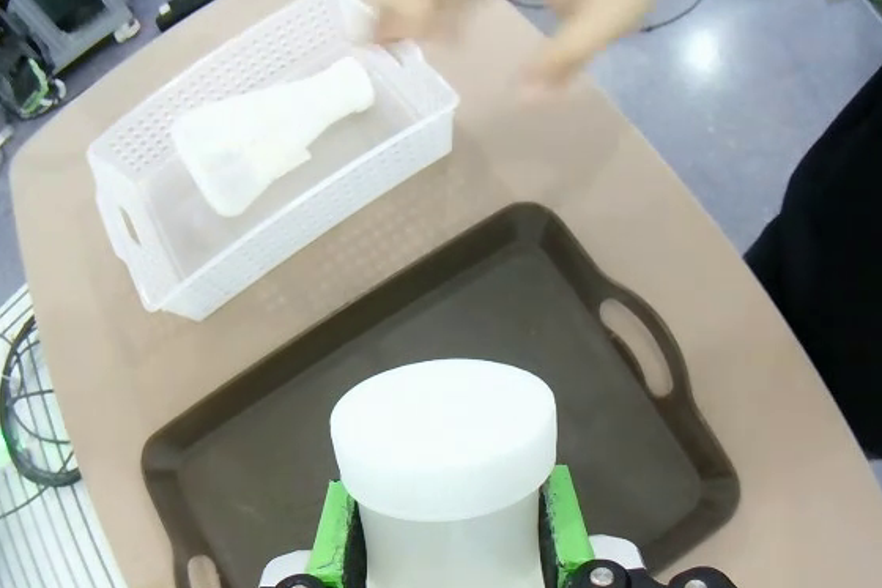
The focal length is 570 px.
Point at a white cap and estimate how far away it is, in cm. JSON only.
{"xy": [440, 440], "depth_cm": 11.9}
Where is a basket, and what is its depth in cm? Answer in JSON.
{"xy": [188, 248], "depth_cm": 47.9}
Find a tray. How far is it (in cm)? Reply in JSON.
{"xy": [514, 294], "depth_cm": 43.5}
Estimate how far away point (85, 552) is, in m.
0.585
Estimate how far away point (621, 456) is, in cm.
40.4
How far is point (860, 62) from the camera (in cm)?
140.2
